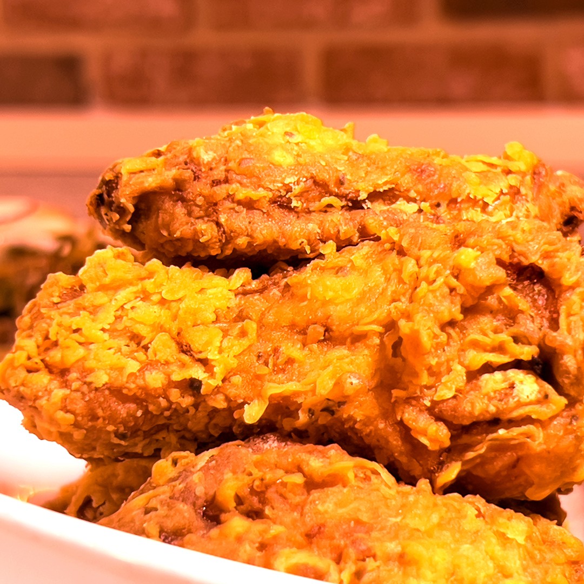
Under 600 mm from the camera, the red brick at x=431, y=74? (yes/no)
No.
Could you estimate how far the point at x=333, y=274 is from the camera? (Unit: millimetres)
~395 mm.
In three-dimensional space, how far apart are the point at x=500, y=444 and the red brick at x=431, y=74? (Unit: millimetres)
~721 mm.
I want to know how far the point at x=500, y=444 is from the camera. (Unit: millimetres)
~377 mm.
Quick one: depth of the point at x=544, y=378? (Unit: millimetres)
~381 mm.
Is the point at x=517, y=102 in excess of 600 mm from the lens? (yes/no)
Yes.
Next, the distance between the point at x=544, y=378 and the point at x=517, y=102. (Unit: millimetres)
~698 mm.
